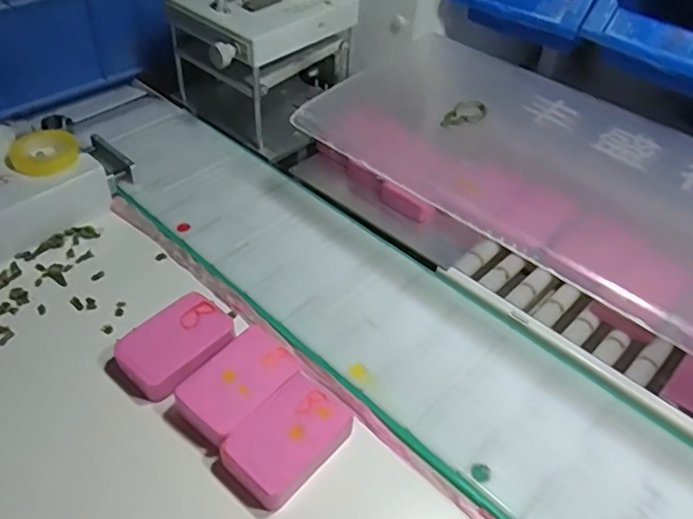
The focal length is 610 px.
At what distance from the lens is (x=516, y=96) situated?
46.9 cm

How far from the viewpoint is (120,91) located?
0.662 m

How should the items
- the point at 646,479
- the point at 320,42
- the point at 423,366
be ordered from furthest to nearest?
the point at 320,42, the point at 423,366, the point at 646,479

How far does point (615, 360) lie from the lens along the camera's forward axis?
43.2cm

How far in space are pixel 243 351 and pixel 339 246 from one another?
129 millimetres

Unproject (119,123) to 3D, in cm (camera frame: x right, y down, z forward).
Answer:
(-22.6, -13.5, 59.9)

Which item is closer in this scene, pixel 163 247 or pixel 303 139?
pixel 163 247

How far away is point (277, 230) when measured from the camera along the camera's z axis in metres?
0.486

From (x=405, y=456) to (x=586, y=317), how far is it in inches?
7.13

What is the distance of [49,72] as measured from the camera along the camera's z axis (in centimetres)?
59.9

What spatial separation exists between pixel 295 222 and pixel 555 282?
20.6cm

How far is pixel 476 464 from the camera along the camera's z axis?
0.357 meters

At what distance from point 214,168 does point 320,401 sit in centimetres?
26.0

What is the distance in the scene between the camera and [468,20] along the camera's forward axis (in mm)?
578

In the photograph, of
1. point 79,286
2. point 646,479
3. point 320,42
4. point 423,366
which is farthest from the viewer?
point 320,42

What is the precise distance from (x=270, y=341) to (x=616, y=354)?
23.9 centimetres

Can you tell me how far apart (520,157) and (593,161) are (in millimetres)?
48

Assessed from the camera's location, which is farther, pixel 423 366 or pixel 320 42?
pixel 320 42

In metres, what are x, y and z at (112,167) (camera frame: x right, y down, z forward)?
(-0.201, -0.079, 0.517)

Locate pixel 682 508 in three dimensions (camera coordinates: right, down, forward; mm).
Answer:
(183, 136, 345)

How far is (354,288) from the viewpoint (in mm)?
448

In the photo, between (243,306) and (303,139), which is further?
(303,139)

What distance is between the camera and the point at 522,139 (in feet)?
1.446
